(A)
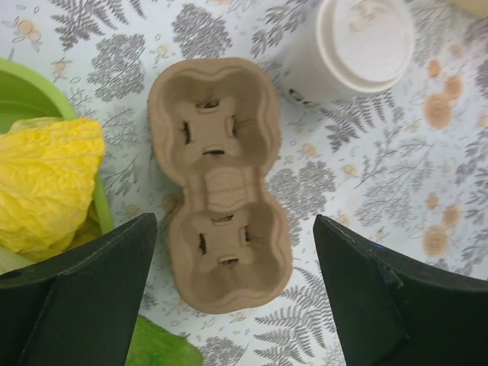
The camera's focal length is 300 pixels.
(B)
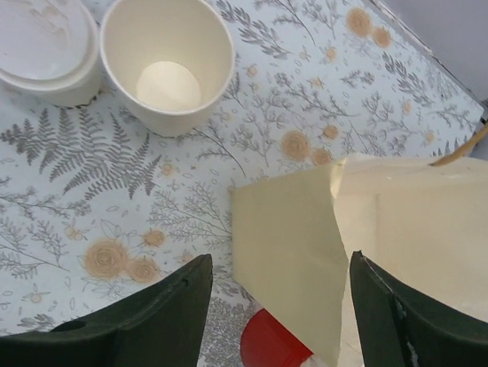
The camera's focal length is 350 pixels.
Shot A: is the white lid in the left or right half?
right
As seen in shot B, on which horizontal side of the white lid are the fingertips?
right
